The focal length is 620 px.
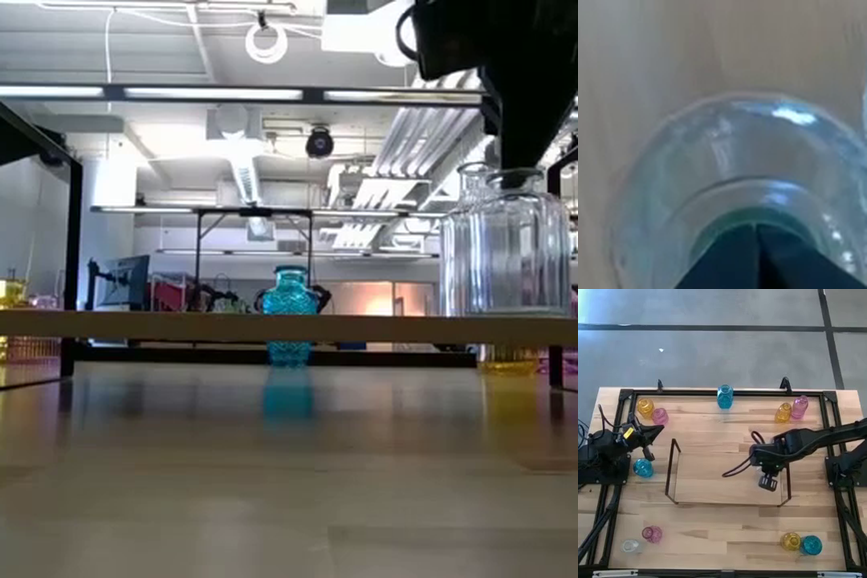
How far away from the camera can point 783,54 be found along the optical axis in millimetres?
191

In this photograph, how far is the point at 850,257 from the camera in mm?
114

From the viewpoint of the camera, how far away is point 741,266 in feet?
0.28

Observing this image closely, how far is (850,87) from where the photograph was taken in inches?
7.58

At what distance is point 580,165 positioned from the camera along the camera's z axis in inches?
7.75

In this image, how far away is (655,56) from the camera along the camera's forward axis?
0.19m
